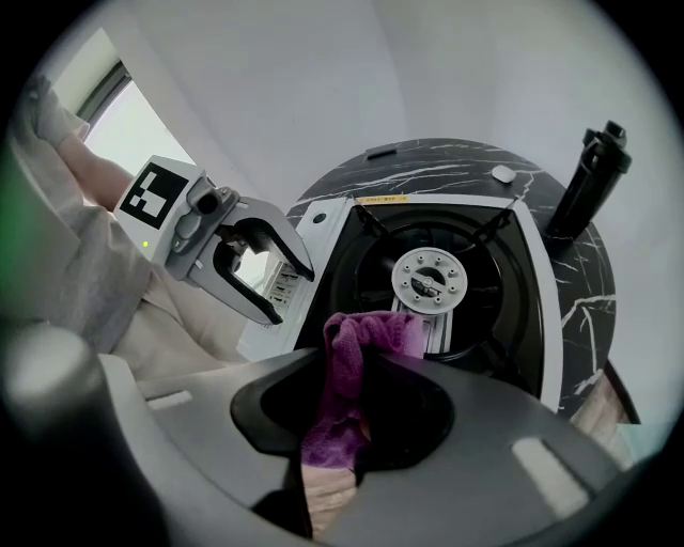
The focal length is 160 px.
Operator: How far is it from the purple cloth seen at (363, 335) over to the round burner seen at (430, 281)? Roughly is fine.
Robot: Close to 85 millimeters.
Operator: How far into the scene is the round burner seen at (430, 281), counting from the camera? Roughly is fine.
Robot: 141 millimeters, roughly.
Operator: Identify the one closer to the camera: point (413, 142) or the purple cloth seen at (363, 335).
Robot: The purple cloth seen at (363, 335) is closer to the camera.
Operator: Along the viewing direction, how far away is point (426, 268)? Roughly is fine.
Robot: It's roughly 149 millimeters from the lens.
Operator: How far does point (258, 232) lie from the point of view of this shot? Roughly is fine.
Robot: It's roughly 162 millimeters from the lens.
